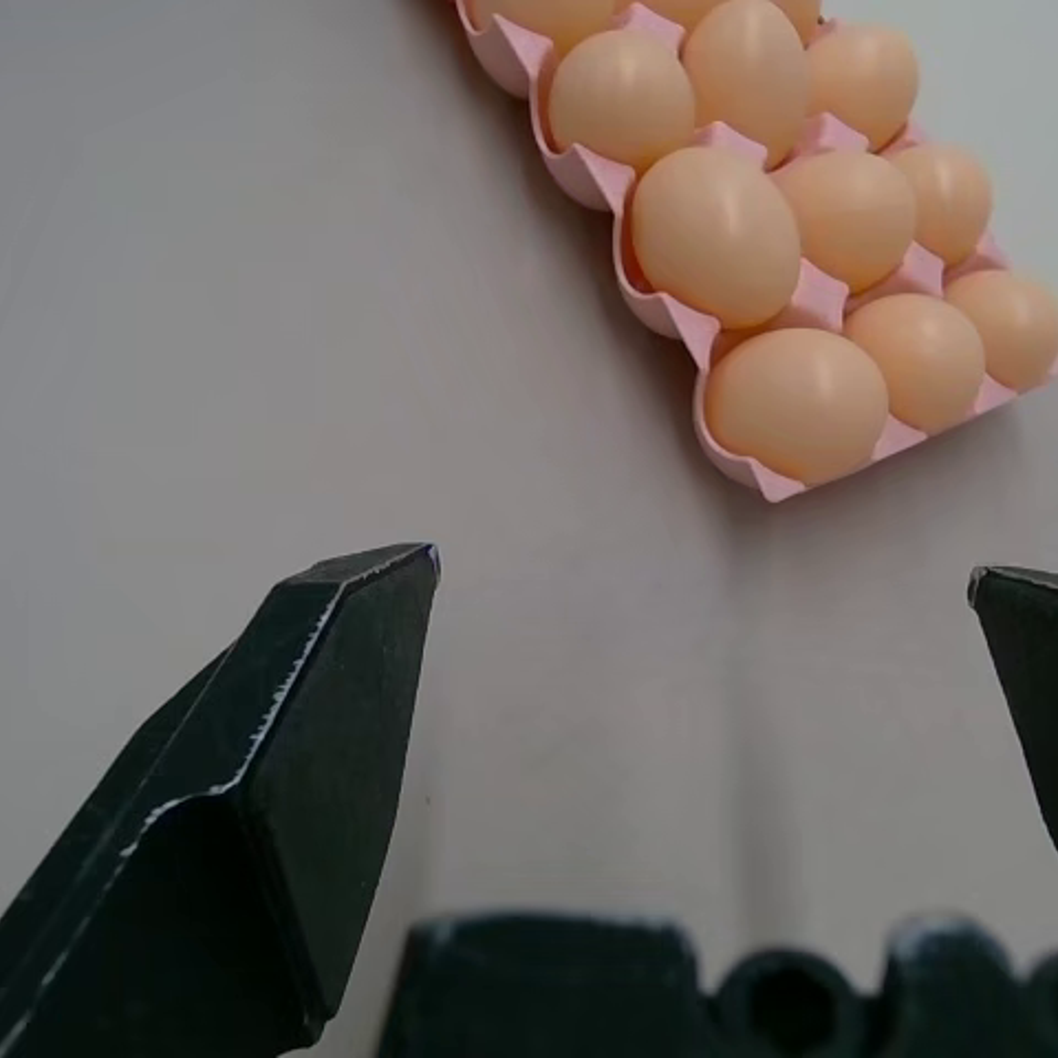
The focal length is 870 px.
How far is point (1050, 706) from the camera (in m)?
0.088
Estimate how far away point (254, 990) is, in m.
0.063
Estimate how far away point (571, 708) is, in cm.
18.2
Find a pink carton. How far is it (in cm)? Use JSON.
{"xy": [516, 56], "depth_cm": 22.5}
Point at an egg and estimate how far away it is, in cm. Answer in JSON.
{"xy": [796, 402], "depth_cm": 20.2}
